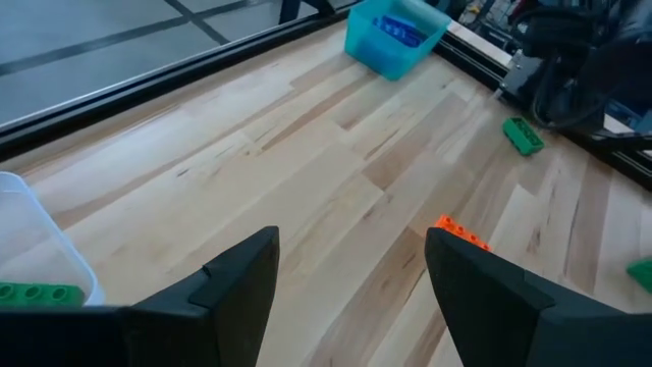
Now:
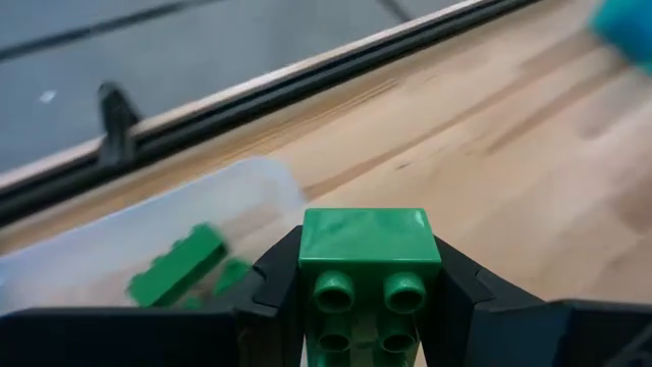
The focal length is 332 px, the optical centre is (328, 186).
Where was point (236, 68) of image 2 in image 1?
hidden
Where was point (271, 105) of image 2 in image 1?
[40, 137]
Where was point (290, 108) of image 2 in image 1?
[66, 138]
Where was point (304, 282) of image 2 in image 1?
on the gripper
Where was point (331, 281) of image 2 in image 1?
moved
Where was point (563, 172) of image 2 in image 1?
[327, 156]
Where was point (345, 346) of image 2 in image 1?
moved
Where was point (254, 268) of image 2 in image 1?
on the gripper
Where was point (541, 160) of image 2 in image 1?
[309, 149]
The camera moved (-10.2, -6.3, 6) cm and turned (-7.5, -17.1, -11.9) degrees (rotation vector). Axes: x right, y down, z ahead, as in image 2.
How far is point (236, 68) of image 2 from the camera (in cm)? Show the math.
Same point in image 1: hidden, so can't triangulate
Depth by eye ≈ 151.1 cm
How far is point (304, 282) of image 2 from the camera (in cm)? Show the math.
Same point in image 1: it moves with the camera, so can't triangulate
Depth by eye ≈ 7.6 cm
